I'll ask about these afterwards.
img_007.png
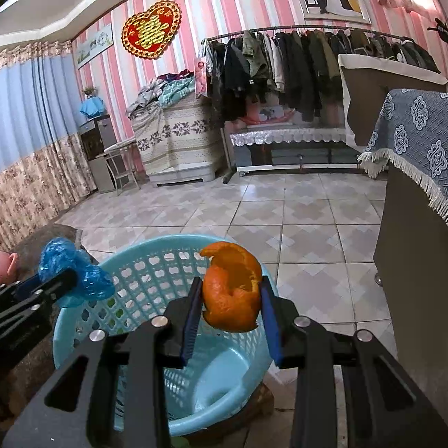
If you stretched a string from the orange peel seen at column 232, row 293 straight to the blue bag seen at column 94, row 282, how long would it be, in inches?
Between the orange peel seen at column 232, row 293 and the blue bag seen at column 94, row 282, the distance is 5.5 inches.
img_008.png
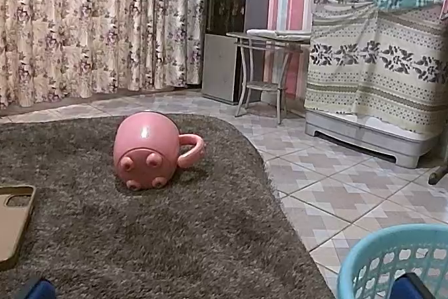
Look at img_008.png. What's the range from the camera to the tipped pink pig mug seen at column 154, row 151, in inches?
Measured from the camera, the tipped pink pig mug seen at column 154, row 151 is 16.8 inches away.
